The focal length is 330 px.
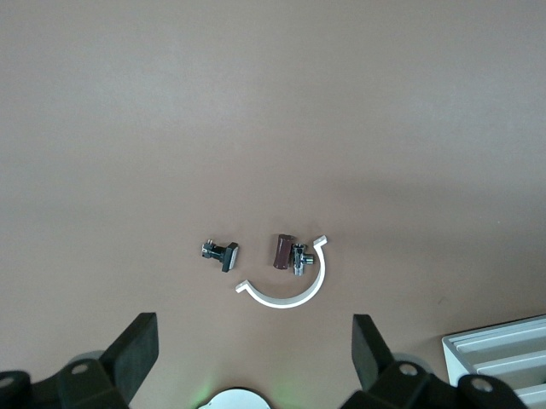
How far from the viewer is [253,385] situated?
27.88 inches

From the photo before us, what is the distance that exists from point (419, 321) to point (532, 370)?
0.193m

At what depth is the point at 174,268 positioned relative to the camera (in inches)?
25.64

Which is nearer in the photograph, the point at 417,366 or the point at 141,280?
the point at 417,366

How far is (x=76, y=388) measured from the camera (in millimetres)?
97

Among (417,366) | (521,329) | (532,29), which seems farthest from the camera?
(521,329)

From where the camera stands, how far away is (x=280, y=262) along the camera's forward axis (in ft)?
2.029

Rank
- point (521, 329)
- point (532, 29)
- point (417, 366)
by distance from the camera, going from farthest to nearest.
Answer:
point (521, 329) → point (532, 29) → point (417, 366)

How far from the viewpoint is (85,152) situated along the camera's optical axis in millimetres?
603

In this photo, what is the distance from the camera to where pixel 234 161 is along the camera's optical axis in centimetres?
60.1

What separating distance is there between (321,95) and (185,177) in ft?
0.933

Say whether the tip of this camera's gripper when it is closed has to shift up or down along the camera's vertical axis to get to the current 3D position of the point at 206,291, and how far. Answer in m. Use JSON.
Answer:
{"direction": "down", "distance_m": 0.105}

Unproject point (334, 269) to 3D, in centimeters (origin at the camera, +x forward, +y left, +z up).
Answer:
(64.4, -11.5, -12.0)

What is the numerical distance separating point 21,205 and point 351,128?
2.095ft

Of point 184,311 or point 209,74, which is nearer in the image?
point 209,74

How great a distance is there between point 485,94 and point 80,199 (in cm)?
75.7

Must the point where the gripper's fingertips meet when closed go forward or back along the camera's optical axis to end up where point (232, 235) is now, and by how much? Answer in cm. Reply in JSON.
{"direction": "forward", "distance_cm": 46.9}

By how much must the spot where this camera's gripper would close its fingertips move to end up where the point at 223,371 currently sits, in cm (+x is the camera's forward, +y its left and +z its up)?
(53.7, 10.0, -28.6)

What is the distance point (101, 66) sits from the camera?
0.570m

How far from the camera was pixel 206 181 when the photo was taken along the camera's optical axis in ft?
2.003

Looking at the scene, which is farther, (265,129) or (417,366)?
(265,129)

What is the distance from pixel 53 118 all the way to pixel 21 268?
31.1 centimetres

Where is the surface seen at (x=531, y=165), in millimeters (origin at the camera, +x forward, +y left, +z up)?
(592, -461, 77)

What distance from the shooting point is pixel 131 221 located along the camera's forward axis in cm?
63.1

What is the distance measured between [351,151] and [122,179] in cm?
42.5

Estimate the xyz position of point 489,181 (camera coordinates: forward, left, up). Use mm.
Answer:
(600, -391, 48)

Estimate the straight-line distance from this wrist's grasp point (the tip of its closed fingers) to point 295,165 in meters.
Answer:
0.461
